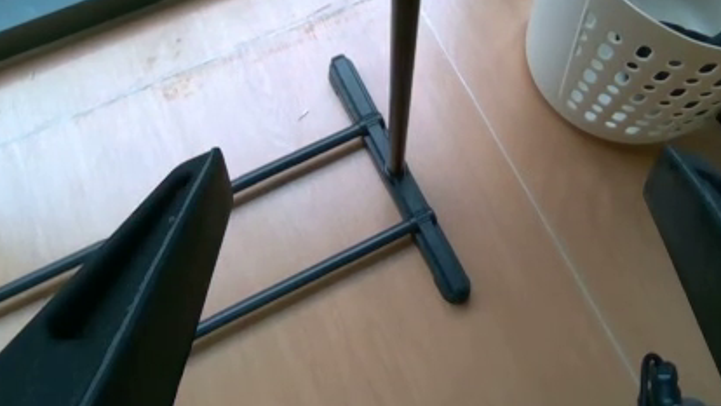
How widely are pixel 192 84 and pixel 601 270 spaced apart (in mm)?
659

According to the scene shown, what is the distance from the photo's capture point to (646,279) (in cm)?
77.0

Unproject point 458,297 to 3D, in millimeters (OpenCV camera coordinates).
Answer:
(133, 127, 756)

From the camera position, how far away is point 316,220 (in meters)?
0.81

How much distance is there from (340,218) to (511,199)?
0.25 meters

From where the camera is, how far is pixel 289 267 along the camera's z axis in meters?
0.78

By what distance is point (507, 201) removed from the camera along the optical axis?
0.81 m

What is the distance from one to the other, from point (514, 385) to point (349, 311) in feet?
0.78

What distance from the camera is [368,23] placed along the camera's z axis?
89.7cm

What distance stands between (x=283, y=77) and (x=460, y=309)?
1.415ft

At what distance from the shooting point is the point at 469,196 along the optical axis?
0.82m

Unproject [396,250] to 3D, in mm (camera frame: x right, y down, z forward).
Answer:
(52, 66, 797)

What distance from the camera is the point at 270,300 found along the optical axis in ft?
2.50

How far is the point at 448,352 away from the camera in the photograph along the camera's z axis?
0.74 metres

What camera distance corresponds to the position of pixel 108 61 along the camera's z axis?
0.88 m

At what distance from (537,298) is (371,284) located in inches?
8.95

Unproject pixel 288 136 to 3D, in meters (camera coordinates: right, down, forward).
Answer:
(-0.104, -0.097, 0.835)

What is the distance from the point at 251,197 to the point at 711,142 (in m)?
0.71
